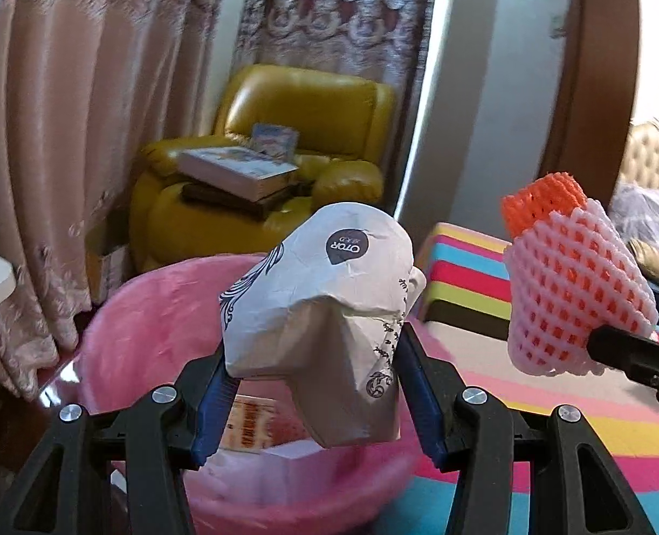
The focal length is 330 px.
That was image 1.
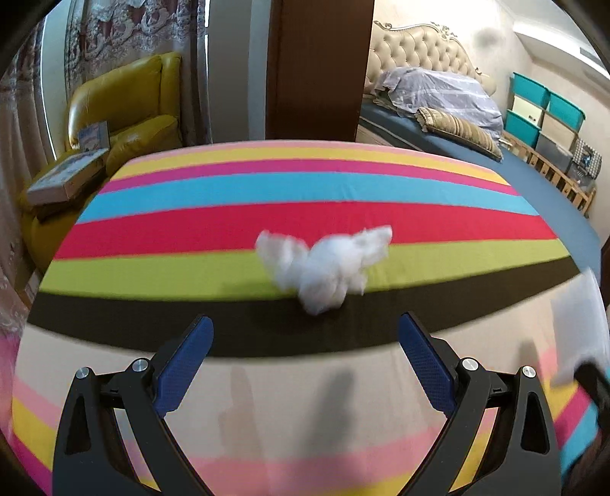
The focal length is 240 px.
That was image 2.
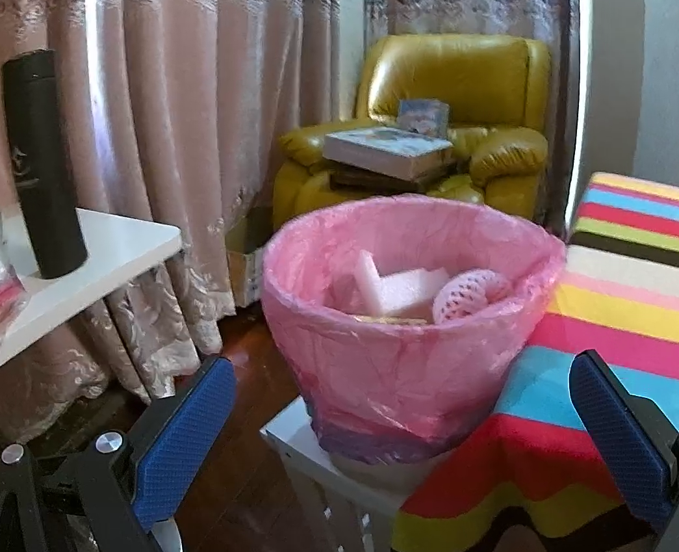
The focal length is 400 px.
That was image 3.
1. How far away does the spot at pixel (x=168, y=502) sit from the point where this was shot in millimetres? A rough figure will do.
72mm
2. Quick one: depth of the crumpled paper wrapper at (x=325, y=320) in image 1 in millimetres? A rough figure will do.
91mm
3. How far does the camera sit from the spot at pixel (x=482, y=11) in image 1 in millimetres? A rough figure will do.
1132mm
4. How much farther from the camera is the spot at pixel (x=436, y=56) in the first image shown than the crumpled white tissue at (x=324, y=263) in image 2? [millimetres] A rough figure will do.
1230mm
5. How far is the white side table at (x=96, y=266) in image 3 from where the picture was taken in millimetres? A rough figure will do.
373mm
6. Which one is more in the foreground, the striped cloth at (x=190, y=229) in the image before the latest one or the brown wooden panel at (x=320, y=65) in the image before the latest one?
the striped cloth
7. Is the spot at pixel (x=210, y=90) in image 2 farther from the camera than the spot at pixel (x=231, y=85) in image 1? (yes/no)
no
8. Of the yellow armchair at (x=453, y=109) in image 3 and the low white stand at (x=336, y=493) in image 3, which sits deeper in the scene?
the yellow armchair
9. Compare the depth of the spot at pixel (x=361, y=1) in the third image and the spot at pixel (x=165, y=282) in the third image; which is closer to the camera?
the spot at pixel (x=165, y=282) in the third image
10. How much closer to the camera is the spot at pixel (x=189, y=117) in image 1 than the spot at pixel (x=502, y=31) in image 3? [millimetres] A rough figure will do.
204mm
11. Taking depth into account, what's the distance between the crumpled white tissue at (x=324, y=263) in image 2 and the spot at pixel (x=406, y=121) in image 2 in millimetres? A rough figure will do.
1444mm
